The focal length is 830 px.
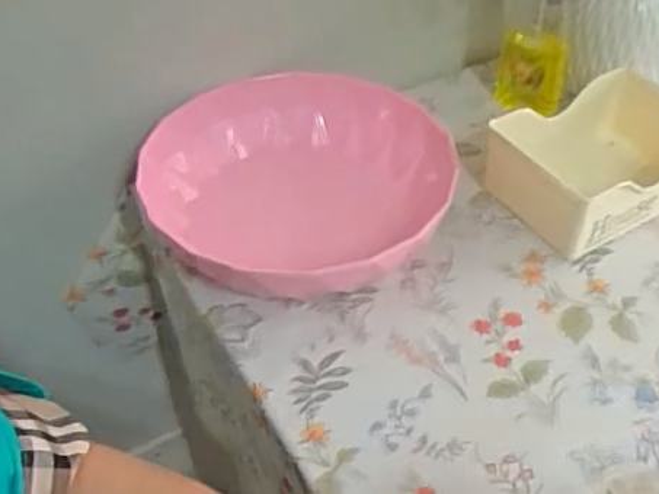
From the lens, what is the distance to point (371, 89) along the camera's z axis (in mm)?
711

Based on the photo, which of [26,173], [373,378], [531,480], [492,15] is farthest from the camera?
[492,15]

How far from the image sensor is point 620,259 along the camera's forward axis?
0.630 m

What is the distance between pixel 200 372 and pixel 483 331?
0.857 feet

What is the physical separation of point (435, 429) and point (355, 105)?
30.9 cm

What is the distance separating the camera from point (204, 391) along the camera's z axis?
73.3cm

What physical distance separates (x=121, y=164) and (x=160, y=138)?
0.094 m

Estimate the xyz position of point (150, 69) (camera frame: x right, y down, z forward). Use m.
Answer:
(-0.189, -0.188, 0.882)

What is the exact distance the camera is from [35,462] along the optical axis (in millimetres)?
393

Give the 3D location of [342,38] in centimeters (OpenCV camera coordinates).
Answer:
(1.3, -21.0, 83.3)

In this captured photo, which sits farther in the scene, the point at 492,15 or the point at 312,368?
the point at 492,15

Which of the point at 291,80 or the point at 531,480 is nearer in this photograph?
the point at 531,480

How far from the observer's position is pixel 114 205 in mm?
733

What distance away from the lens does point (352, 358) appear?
22.38 inches

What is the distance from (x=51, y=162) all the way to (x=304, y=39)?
287 millimetres

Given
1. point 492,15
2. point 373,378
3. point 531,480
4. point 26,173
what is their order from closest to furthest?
point 531,480 → point 373,378 → point 26,173 → point 492,15

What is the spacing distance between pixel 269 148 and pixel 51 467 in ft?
1.304

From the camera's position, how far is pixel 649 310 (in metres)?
0.593

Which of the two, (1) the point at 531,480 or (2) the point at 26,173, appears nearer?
(1) the point at 531,480

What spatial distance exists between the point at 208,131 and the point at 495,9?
31.2 centimetres

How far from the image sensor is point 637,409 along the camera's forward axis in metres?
0.531

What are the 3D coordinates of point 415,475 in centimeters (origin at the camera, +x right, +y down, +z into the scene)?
(5.3, 14.0, 50.4)

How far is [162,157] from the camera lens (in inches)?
25.59
